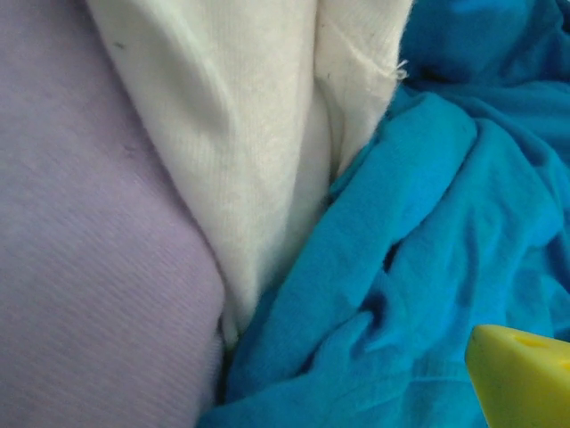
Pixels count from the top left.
How far does the camera sit from the surface at (476,317)?
Approximately 6.0 inches
So which is further, the surface at (184,157) or the surface at (544,395)?
The surface at (184,157)
Which has the larger depth value, the surface at (173,126) or the surface at (536,382)?
The surface at (173,126)
